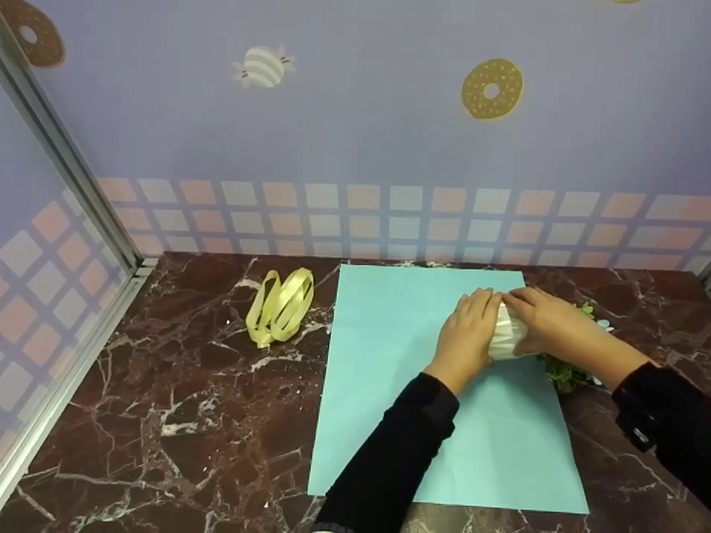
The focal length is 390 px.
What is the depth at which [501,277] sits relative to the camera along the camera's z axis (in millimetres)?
766

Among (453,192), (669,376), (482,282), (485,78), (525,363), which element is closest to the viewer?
(669,376)

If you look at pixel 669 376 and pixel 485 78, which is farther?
pixel 485 78

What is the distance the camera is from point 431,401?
1.478 feet

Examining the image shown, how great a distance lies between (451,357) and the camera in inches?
20.31

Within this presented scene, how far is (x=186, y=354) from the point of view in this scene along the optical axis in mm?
669

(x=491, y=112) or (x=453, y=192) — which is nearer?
(x=491, y=112)

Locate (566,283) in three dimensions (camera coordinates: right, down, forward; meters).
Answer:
(0.420, 0.034, 0.754)

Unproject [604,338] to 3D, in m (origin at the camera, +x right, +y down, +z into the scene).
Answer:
(0.297, 0.086, 0.449)

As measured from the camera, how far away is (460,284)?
2.507 ft

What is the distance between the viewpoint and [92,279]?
30.85 inches

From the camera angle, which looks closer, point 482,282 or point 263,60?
point 263,60

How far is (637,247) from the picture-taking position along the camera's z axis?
2.424 feet

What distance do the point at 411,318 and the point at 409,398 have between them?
0.827 ft

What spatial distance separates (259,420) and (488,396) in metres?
0.352

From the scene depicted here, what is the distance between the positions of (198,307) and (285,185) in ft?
0.925

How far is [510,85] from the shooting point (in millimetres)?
564

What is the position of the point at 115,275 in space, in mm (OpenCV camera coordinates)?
(-507, 20, 845)

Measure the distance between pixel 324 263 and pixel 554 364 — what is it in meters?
0.470

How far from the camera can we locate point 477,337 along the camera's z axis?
0.528 meters

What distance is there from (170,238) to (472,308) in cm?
63.9

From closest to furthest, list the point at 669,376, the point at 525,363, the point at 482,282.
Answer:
the point at 669,376, the point at 525,363, the point at 482,282

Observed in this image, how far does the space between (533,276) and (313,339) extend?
0.457 m
